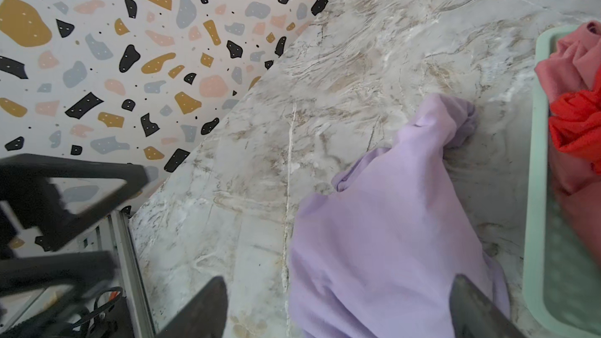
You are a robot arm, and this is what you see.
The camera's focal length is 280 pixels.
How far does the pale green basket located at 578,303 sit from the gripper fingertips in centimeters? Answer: 25.5 cm
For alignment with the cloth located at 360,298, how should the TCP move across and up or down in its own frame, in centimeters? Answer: right 2.3 cm, down 17.1 cm
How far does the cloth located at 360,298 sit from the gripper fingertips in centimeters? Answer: 20.6 cm
